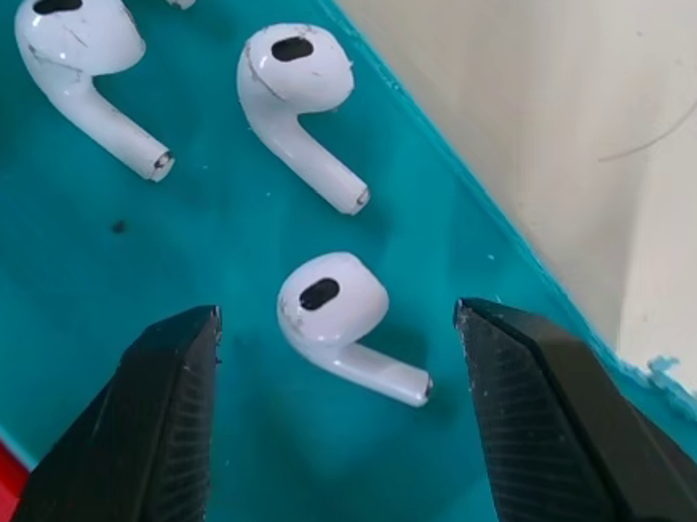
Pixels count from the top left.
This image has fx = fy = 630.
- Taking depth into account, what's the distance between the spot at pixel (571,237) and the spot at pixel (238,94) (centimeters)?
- 7.2 cm
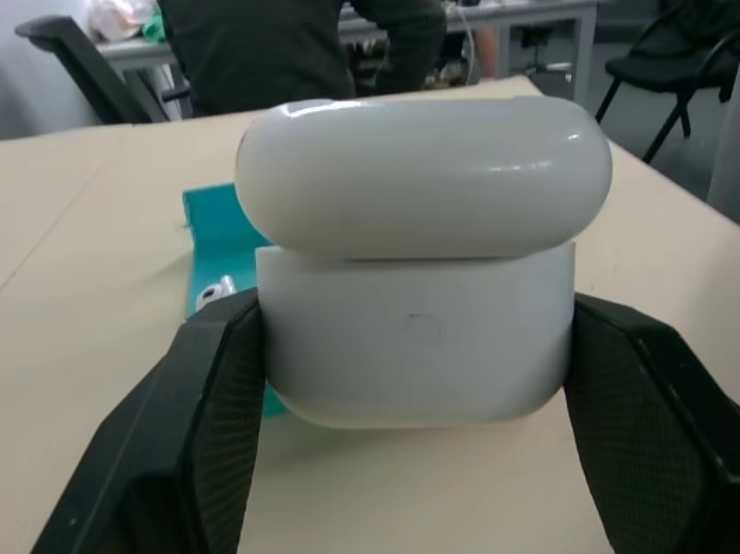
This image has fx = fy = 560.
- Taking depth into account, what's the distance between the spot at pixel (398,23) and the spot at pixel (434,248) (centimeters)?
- 102.6 cm
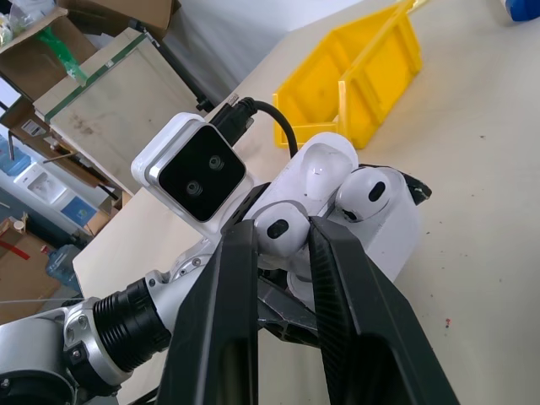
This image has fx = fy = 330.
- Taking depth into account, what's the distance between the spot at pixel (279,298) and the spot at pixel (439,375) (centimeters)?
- 7.6 cm
